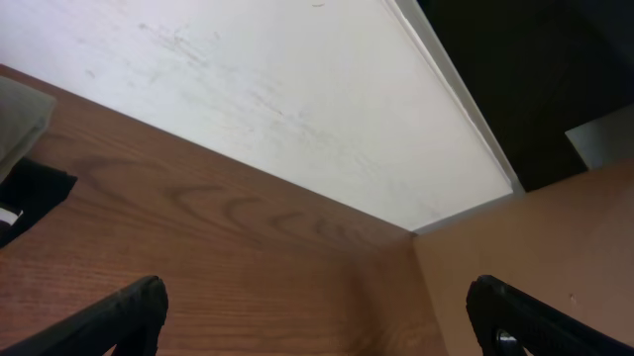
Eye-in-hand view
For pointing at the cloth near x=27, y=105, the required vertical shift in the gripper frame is up.
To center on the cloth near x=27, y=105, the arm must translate left.
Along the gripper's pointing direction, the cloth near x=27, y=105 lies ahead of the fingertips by 14.4 cm.
